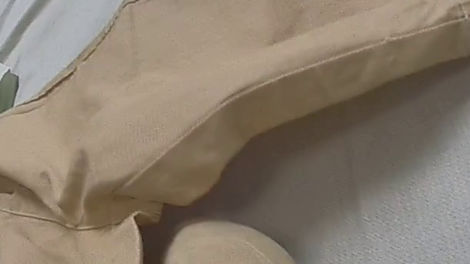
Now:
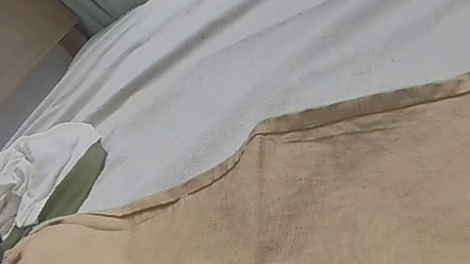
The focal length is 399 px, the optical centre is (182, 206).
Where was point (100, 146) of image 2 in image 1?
[10, 73]
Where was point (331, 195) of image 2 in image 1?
[174, 18]
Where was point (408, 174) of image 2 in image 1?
out of view
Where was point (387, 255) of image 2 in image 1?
[210, 34]
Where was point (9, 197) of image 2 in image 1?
out of view
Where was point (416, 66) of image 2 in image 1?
out of view
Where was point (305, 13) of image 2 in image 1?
out of view
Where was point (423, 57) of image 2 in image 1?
out of view
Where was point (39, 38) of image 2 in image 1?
out of view
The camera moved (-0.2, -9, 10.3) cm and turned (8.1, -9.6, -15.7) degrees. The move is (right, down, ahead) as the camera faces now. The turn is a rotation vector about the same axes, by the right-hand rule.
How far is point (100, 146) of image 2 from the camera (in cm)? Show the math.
Same point in image 1: (10, 73)
Lens distortion: too large to triangulate
Estimated depth ≈ 51.2 cm
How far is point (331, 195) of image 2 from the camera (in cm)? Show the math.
Same point in image 1: (174, 18)
Lens distortion: too large to triangulate
Estimated depth ≈ 21.0 cm
